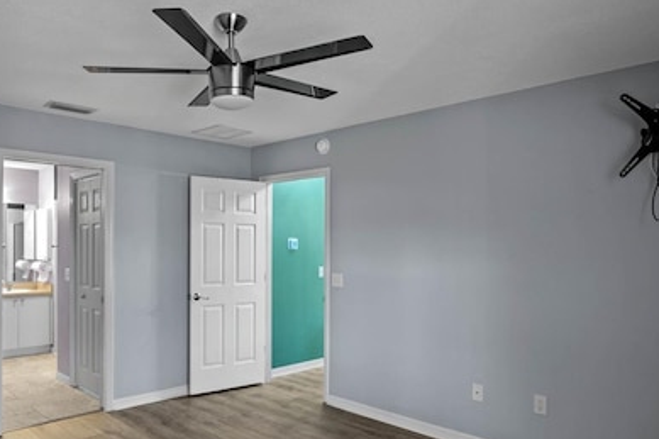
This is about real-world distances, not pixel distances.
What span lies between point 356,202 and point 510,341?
178 cm

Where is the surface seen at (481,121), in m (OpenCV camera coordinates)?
(1.10, -0.70, 4.13)

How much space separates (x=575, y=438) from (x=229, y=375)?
3.14 m

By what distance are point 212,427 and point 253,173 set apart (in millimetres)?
2822

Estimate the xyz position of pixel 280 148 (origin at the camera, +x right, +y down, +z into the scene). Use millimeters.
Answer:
(-535, -726, 5572)

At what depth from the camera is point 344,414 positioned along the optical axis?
15.2 feet

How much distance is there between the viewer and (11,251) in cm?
772

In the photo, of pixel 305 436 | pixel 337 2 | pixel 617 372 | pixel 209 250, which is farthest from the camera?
pixel 209 250

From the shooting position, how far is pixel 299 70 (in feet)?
11.2

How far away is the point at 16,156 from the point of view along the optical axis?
4.01 m

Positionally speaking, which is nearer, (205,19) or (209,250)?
(205,19)

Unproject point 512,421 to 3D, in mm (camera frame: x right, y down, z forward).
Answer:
(1287, 1444, 3785)

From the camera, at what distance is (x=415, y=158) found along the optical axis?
448 cm

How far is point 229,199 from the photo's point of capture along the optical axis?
5393mm

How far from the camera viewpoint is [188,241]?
5.13 meters

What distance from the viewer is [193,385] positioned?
4969 mm

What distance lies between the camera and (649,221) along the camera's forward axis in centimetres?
339

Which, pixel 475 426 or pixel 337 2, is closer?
pixel 337 2

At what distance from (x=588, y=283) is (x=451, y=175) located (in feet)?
4.14

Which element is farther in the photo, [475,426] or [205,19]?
[475,426]

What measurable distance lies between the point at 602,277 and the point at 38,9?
11.6ft

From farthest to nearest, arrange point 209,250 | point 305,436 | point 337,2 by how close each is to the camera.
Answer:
1. point 209,250
2. point 305,436
3. point 337,2

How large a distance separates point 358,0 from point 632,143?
2024 mm
